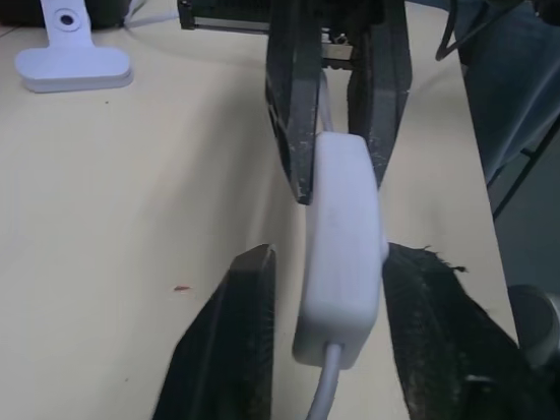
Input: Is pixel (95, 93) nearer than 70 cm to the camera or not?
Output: Yes.
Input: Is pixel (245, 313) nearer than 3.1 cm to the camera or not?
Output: No.
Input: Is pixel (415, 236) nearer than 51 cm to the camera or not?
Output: Yes.
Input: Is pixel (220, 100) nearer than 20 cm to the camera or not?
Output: No.
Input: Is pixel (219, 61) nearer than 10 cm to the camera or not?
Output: No.
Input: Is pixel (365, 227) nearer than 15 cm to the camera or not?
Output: Yes.
